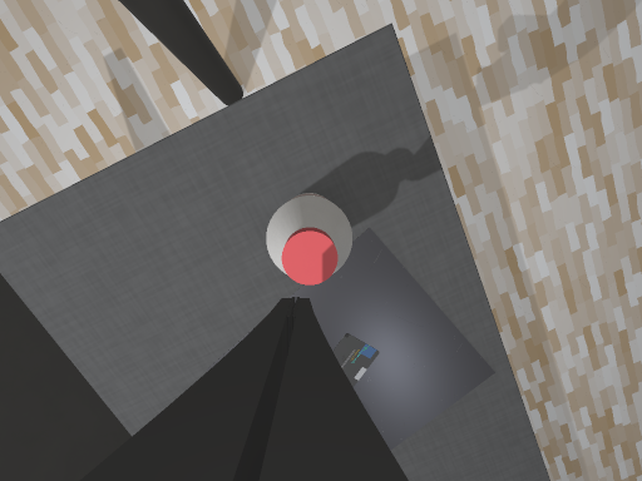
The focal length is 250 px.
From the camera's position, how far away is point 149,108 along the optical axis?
90.0 centimetres

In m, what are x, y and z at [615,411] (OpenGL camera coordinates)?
(1.503, -0.875, -1.285)

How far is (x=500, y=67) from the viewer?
92.5 centimetres

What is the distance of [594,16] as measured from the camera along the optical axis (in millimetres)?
905

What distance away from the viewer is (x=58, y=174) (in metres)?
0.932

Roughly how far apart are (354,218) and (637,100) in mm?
1461

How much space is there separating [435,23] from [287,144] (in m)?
1.005

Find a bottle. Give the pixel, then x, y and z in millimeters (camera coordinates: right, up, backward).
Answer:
(309, 246), at (-6, -3, -133)

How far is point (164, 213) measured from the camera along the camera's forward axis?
28.2 centimetres

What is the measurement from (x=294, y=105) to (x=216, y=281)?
8.55 inches

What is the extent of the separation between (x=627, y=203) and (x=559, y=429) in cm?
115.1

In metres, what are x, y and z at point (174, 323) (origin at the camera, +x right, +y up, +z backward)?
(-0.180, -0.103, -0.310)

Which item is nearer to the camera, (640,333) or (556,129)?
(556,129)

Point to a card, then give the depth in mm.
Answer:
[354,357], 330 mm

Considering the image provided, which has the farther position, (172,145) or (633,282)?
(633,282)

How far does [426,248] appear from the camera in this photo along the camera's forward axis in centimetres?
30.5

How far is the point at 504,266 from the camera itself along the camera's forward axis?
3.577 feet

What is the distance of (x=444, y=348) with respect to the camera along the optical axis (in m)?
0.334

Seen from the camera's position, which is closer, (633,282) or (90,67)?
(90,67)
